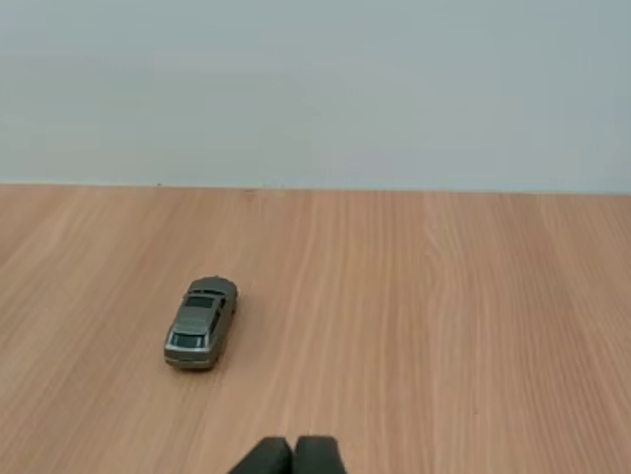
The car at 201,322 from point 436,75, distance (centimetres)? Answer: I get 23.6 centimetres.
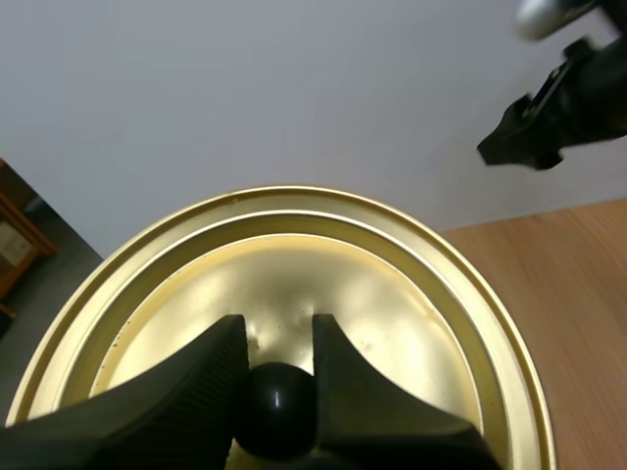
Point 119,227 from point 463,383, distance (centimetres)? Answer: I get 56.4 centimetres.
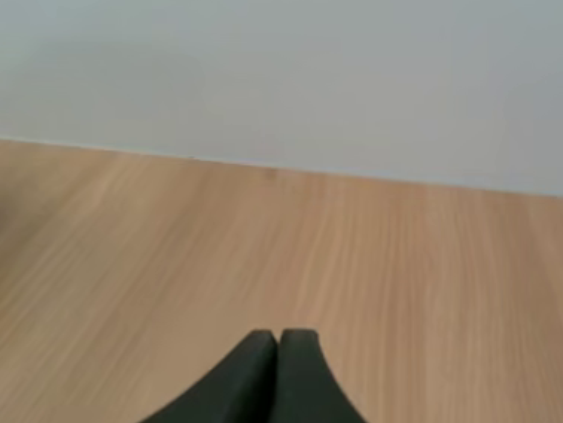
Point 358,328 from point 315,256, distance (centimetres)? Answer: I get 7.2 centimetres.
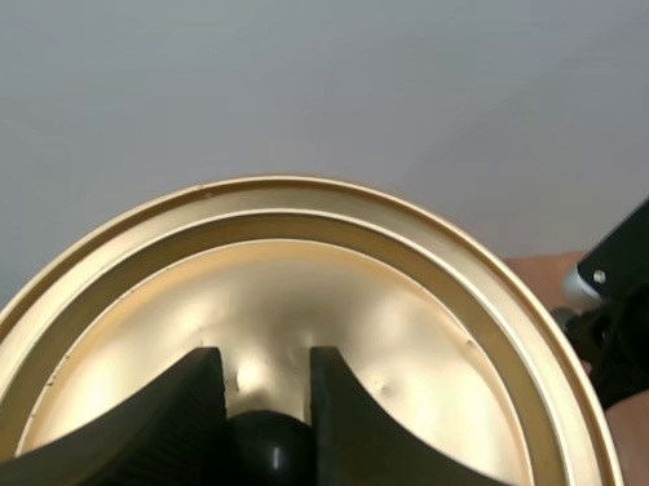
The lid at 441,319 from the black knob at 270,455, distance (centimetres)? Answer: I get 6.4 centimetres.
